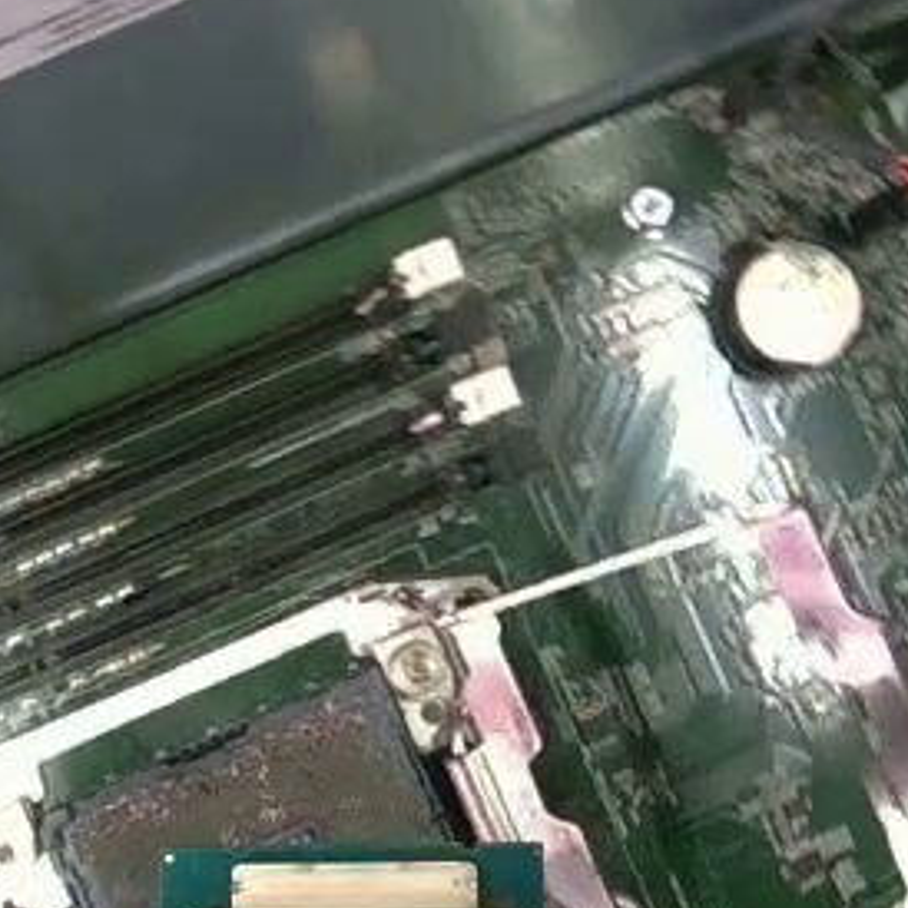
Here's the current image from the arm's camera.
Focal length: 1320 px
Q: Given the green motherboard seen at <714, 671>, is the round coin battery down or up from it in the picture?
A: up
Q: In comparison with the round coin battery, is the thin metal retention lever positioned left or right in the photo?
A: left
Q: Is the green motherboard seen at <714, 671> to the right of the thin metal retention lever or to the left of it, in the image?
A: right
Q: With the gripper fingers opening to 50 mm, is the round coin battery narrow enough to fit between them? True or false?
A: true
